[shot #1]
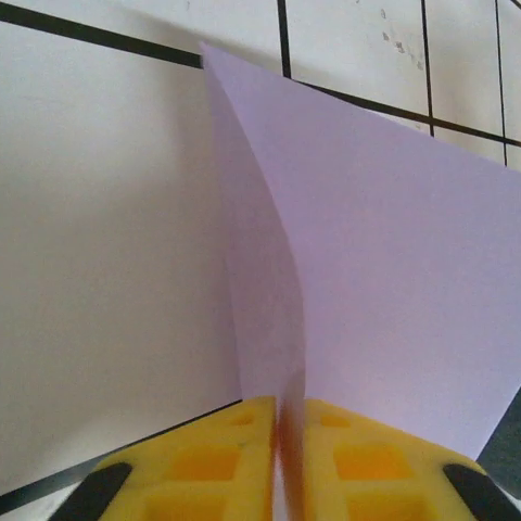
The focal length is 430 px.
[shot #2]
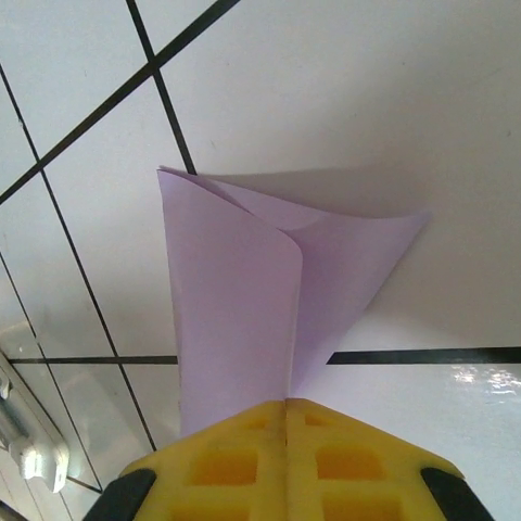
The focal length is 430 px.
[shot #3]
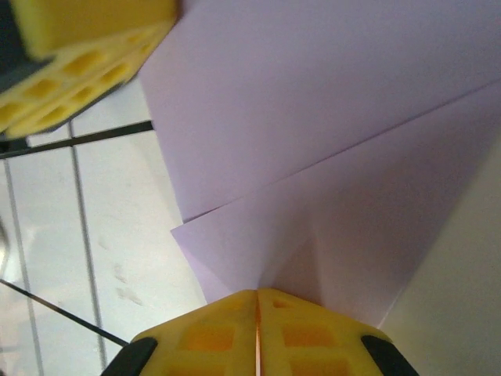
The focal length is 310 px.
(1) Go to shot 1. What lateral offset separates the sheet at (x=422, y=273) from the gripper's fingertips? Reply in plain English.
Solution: Best guess: 4 centimetres right.
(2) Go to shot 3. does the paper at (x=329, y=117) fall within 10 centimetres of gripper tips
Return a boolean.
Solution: True
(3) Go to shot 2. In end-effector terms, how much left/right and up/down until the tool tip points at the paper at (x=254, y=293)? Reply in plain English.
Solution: You'd go 1 centimetre left and 0 centimetres up.
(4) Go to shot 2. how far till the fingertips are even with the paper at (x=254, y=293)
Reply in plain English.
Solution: 5 centimetres.
